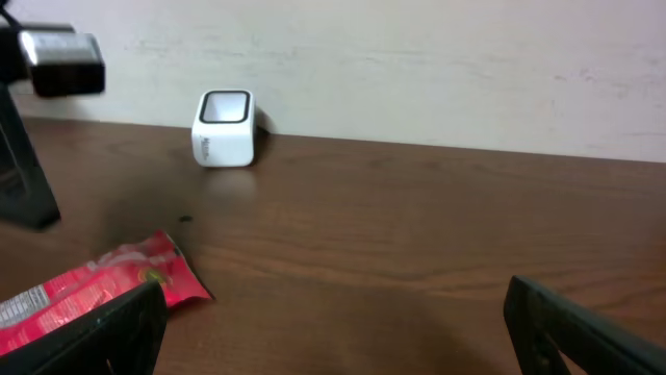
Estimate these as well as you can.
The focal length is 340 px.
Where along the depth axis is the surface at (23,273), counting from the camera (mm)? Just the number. 320
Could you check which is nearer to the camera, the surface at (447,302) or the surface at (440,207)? surface at (447,302)
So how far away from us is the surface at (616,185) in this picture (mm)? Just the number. 485
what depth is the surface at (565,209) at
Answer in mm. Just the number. 429
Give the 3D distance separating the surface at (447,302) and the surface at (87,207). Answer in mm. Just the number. 424
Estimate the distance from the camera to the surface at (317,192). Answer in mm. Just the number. 454
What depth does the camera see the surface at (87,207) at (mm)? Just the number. 411
